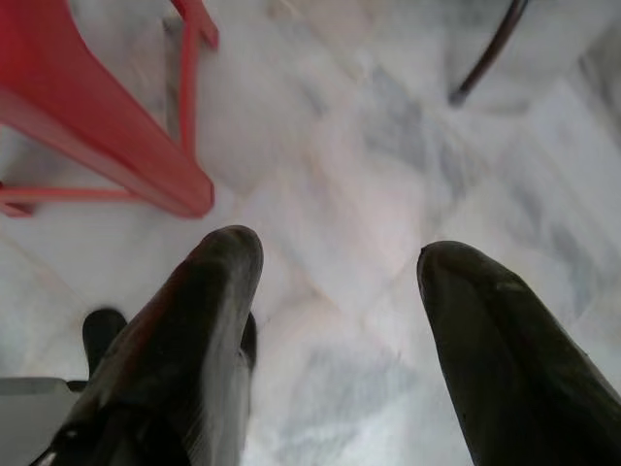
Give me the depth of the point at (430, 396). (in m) Approx. 0.637 metres.
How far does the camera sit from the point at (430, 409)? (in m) Approx. 0.635 metres.
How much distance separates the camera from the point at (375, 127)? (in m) Approx. 0.669 metres.
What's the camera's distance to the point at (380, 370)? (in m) Approx. 0.635 metres.
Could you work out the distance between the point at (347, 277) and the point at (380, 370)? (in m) Approx. 0.162 metres.
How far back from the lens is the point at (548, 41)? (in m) Approx. 0.737 metres.
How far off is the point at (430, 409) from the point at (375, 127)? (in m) Approx. 0.482 metres.
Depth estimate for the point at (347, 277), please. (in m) Approx. 0.645 metres.
